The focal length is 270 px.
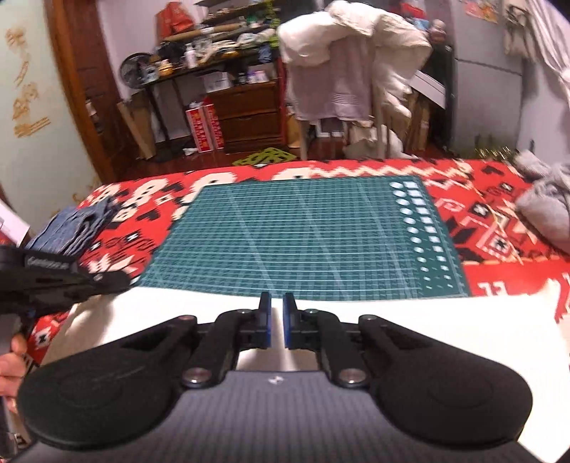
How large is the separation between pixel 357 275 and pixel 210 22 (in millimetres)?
2306

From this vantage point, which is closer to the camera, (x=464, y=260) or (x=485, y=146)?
(x=464, y=260)

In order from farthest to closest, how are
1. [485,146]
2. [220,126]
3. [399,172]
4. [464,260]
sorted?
[220,126]
[485,146]
[399,172]
[464,260]

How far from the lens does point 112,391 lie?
0.042m

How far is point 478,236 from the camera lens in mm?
228

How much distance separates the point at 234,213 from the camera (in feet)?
1.128

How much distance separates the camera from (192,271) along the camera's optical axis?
10.59 inches

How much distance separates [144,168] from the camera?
2.226 m

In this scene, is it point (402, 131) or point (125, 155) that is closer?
point (402, 131)

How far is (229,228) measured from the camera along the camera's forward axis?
12.54 inches

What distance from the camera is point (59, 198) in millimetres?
1411

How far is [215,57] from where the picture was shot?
158.8 cm

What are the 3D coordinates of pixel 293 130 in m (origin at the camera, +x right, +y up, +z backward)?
(0.122, 0.736, -1.782)

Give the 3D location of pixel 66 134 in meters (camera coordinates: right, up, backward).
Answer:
(-1.557, 0.743, -1.416)

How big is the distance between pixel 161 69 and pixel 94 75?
75.0cm

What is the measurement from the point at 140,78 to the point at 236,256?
253.6 centimetres

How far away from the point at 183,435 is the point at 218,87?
2.131 m
